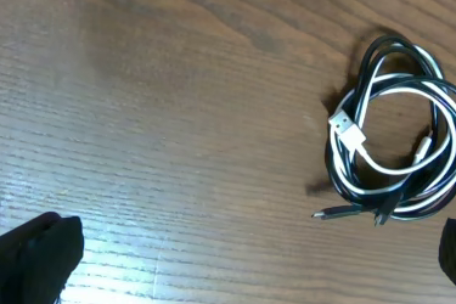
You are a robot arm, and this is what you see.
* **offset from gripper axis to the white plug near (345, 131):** right: 2.0 inches, down: 2.3 inches
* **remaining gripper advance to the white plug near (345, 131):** 5.8 inches
